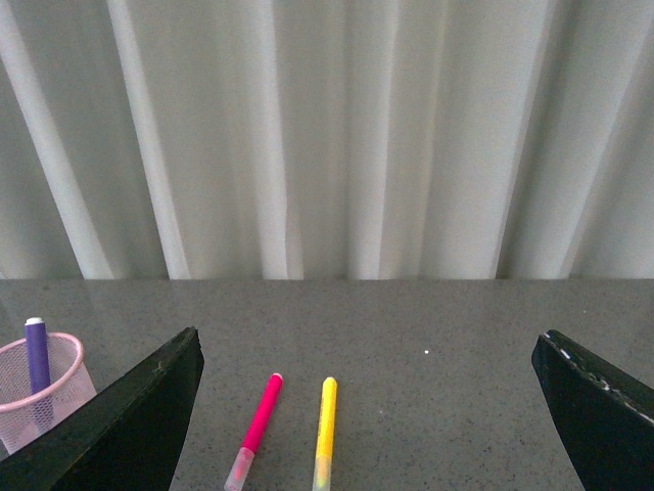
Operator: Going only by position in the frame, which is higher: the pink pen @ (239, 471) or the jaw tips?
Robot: the jaw tips
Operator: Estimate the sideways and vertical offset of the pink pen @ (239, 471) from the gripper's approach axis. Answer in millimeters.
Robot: left by 87 mm and down by 280 mm
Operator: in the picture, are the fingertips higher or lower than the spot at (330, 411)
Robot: higher
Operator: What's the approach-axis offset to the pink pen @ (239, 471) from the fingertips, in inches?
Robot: 5.4 in
